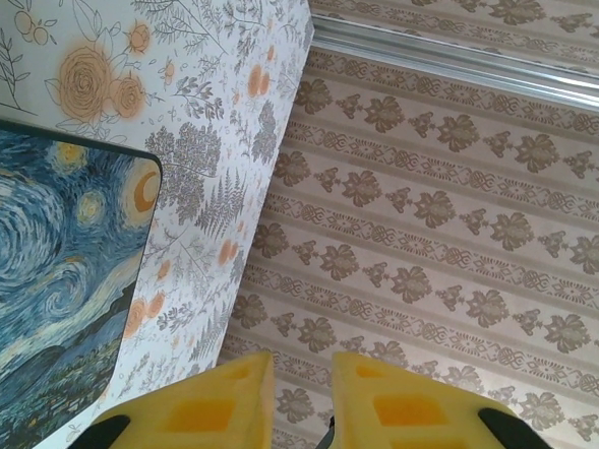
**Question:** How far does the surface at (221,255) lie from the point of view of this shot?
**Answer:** About 55.8 cm

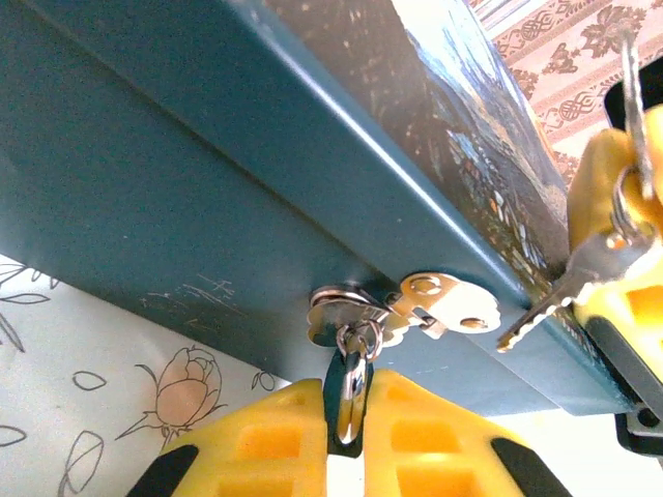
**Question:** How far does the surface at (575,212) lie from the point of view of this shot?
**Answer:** About 8.1 cm

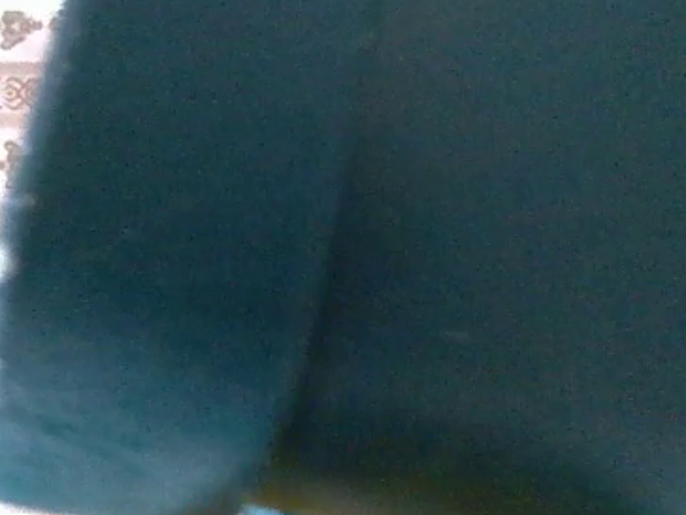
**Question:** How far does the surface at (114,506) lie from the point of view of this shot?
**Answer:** About 6.0 cm

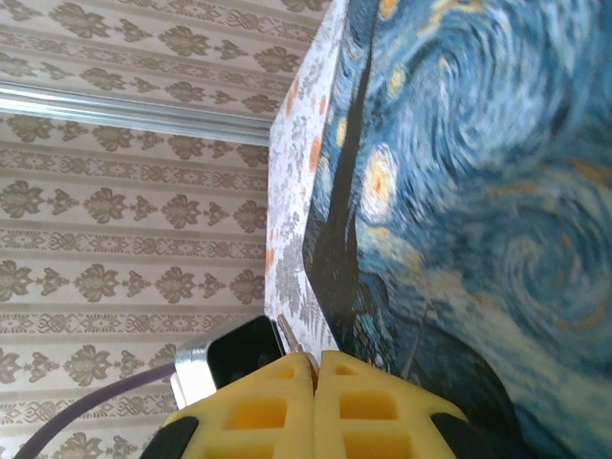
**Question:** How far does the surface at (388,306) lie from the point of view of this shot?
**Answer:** About 10.0 cm

